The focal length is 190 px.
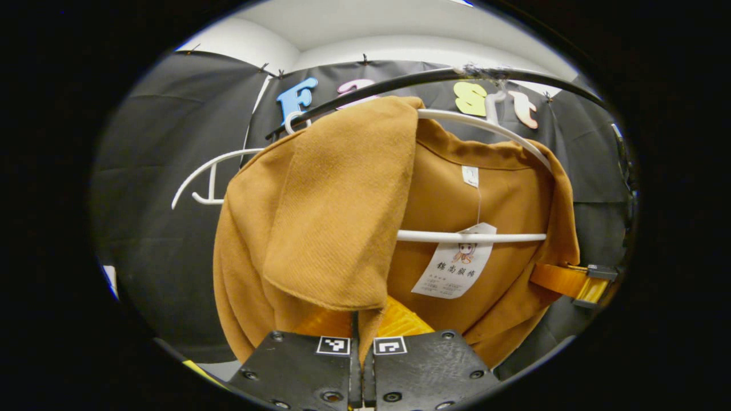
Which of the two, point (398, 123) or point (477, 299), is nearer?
point (398, 123)

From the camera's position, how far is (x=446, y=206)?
0.113 metres

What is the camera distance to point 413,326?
0.074 meters

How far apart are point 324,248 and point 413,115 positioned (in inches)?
3.27

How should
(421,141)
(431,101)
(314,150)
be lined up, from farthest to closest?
1. (431,101)
2. (421,141)
3. (314,150)

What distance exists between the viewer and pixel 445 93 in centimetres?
57.9

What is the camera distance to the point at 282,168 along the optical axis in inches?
3.30

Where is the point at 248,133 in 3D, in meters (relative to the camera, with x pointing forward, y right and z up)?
(0.722, -0.596, 0.442)

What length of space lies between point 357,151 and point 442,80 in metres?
0.143

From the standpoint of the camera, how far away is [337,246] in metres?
0.061

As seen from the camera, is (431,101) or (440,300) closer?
(440,300)

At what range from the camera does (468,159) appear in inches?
4.73

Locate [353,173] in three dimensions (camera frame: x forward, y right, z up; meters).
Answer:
(0.070, -0.005, 0.016)

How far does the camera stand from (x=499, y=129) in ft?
0.314

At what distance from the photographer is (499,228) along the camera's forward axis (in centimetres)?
11.7

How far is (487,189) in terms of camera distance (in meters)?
0.115

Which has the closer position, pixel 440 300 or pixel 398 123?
pixel 398 123

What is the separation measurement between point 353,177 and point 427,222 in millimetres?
69

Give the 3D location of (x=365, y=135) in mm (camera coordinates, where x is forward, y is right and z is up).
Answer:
(72, 0, 36)

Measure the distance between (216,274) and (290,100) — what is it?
97.3 centimetres

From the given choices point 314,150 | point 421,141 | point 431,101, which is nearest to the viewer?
point 314,150

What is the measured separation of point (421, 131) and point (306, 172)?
8.3 cm

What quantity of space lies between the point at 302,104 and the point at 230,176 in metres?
0.515
